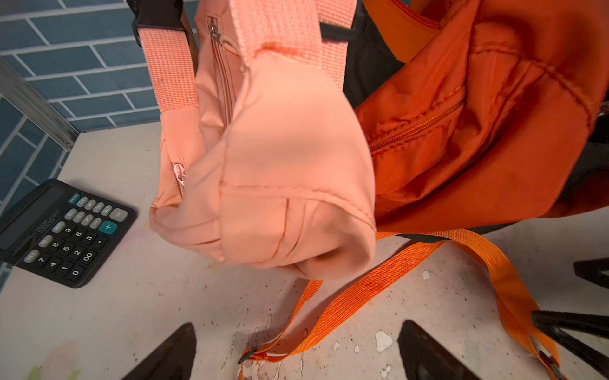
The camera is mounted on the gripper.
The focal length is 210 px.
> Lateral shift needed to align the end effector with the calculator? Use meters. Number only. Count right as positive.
-0.338
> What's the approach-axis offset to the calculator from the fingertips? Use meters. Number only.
0.199
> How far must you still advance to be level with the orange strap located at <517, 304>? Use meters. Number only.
0.094
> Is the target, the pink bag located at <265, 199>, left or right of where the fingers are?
left
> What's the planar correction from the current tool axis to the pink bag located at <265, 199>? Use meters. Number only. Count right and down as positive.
(-0.013, -0.051)
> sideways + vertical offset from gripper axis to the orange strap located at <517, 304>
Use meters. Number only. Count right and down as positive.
(0.233, 0.103)
